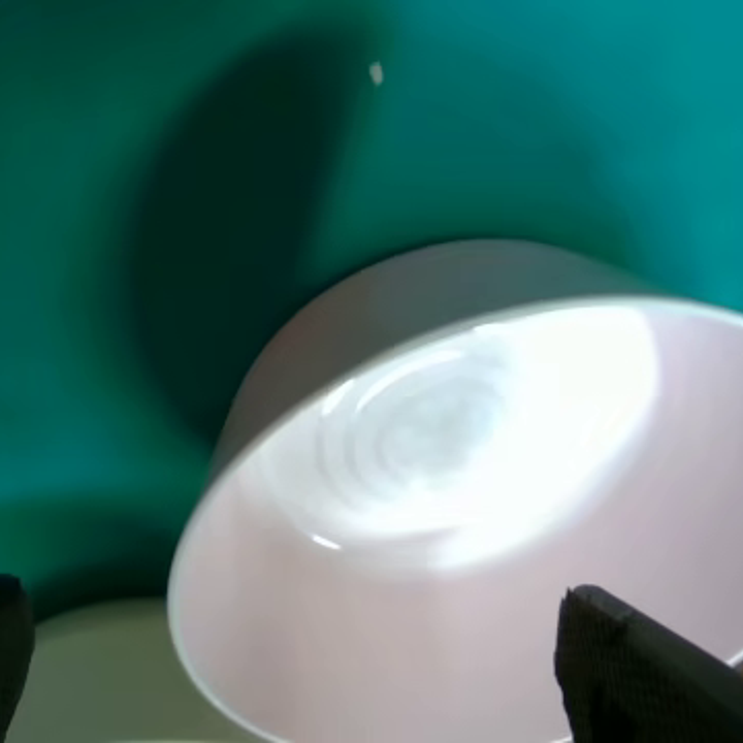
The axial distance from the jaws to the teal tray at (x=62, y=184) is 0.048 metres.
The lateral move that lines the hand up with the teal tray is 0.040 metres to the left.
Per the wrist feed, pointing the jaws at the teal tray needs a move up.
